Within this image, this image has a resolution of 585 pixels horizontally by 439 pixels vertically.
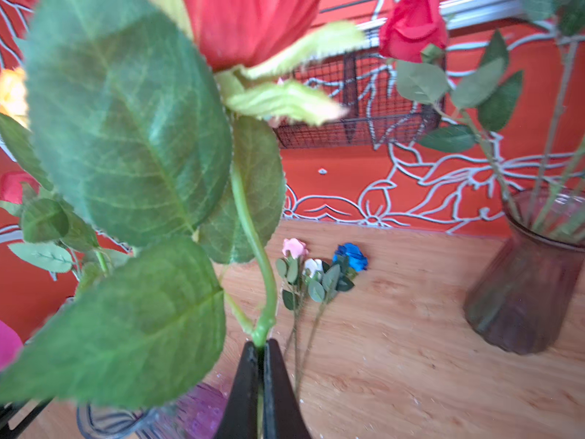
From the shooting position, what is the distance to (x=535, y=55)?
389 mm

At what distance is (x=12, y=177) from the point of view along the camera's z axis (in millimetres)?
263

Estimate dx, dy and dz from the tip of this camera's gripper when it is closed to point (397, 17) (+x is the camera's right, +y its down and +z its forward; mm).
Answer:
(105, -215, 131)

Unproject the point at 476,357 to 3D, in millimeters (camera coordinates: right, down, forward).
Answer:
(271, 193, 414)

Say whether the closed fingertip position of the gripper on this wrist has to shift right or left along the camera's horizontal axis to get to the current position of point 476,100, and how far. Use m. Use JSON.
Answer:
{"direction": "right", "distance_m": 0.183}

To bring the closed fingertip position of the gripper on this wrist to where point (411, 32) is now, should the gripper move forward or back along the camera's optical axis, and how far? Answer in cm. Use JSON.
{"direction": "forward", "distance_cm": 12.4}

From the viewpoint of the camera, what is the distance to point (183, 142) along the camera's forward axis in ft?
0.195

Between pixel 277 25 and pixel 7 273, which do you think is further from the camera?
pixel 7 273

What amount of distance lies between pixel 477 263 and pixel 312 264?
0.313 meters

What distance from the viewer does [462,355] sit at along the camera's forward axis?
1.372 feet

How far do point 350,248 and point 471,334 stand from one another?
0.735 feet

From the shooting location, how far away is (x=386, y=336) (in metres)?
0.452

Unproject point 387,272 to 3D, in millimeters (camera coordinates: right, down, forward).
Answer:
(192, 101, 543)

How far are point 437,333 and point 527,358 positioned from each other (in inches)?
4.16

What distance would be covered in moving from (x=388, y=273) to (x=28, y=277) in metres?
0.866

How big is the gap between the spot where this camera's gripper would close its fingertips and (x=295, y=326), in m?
0.416

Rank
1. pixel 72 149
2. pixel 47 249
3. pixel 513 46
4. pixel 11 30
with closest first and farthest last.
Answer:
pixel 72 149
pixel 47 249
pixel 513 46
pixel 11 30

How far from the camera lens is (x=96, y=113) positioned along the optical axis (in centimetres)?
4.9

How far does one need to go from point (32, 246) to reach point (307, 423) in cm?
41.5

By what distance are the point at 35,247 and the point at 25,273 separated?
52.2cm

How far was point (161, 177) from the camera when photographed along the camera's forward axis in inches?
2.37

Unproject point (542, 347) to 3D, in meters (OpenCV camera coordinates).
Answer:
(0.341, 0.166, 0.396)

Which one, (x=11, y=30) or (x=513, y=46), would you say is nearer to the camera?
(x=513, y=46)

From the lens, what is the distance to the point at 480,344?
0.426 meters

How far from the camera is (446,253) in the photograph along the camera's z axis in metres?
0.555

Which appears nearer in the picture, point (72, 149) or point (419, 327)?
point (72, 149)

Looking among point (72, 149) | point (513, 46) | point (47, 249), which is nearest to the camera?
point (72, 149)
